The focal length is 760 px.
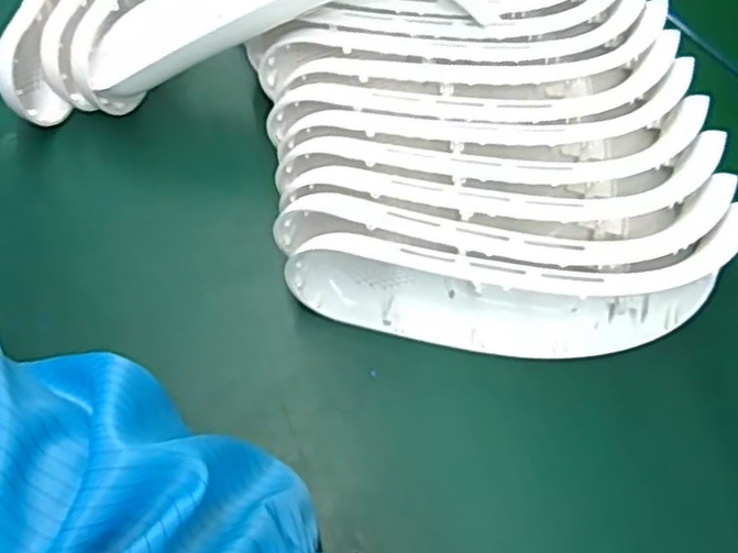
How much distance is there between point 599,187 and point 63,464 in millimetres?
238

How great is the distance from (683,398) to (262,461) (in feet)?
0.606

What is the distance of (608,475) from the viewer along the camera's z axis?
0.317m

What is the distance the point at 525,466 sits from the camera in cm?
32.0

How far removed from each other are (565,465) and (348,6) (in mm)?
236

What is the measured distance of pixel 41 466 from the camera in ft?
0.813

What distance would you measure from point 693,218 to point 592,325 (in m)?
0.063

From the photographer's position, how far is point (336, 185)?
0.327m

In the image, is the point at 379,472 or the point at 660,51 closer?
the point at 379,472

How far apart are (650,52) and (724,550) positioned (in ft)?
0.751

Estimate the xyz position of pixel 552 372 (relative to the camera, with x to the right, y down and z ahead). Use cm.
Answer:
(8.2, 4.3, 33.7)

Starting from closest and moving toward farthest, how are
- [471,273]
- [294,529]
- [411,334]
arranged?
[294,529] < [471,273] < [411,334]

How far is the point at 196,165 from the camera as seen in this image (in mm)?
395

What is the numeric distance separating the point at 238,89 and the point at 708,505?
0.304 m

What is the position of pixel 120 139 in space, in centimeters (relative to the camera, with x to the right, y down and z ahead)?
(-13.0, -7.2, 40.2)

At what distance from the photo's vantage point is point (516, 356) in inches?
13.40

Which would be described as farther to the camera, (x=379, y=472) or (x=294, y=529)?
(x=379, y=472)

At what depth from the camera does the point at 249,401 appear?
33.1 cm

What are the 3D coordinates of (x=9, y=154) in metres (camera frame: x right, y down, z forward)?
(-0.184, -0.062, 0.393)

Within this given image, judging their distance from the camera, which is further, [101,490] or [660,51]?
[660,51]

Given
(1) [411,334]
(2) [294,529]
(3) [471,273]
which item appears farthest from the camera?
(1) [411,334]

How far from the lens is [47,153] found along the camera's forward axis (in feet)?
1.295

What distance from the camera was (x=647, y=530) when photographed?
304 millimetres
